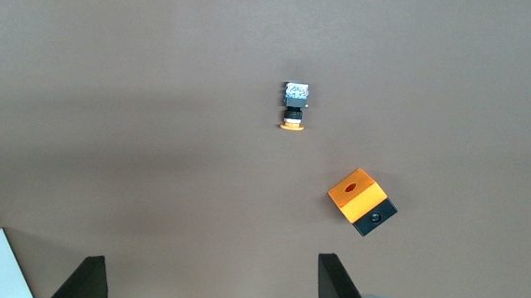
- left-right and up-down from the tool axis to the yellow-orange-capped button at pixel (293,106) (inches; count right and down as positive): (4, -2)
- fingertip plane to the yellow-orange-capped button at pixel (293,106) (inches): 17
